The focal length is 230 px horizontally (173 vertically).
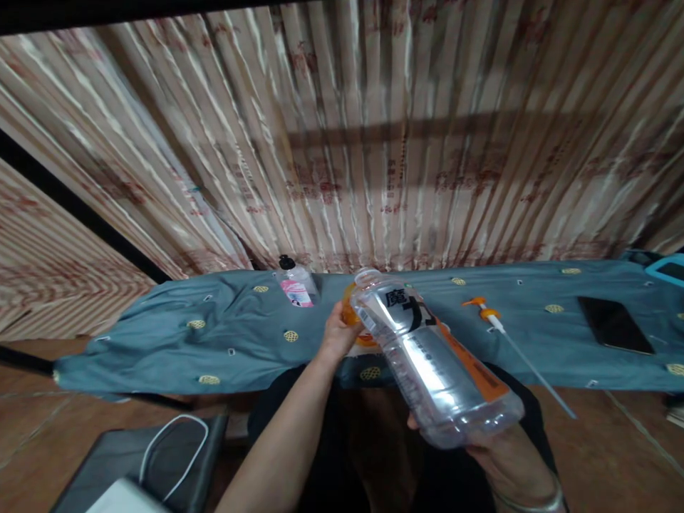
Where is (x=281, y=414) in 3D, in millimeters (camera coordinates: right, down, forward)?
(-73, 258, 276)

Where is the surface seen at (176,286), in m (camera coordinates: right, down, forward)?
(-0.452, 0.111, 0.651)

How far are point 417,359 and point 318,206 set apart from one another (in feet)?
2.838

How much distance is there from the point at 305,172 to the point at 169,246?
85.7cm

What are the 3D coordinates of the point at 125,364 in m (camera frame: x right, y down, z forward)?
(-0.442, 0.293, 0.484)

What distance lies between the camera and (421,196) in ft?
2.941

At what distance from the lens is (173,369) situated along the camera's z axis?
0.469 m

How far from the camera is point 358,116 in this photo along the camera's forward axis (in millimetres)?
725

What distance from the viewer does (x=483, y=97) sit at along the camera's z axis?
0.657m

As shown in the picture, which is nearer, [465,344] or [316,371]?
[316,371]

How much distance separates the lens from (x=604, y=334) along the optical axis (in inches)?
33.09

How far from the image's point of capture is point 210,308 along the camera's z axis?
60.8 centimetres

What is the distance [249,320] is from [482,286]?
2.008 feet

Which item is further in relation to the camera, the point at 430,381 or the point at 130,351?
the point at 130,351

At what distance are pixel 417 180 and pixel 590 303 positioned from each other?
0.923 meters

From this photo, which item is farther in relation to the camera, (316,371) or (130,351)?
(130,351)

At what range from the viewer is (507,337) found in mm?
442

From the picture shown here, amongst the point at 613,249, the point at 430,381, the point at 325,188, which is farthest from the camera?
the point at 613,249

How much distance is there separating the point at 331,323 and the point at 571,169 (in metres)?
1.146

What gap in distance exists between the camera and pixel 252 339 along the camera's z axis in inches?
20.23

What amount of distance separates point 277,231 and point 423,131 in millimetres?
777

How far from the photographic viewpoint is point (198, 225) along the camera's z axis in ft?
3.640

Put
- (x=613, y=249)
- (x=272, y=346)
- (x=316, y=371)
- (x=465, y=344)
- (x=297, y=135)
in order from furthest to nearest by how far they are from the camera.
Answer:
(x=613, y=249) → (x=297, y=135) → (x=272, y=346) → (x=465, y=344) → (x=316, y=371)
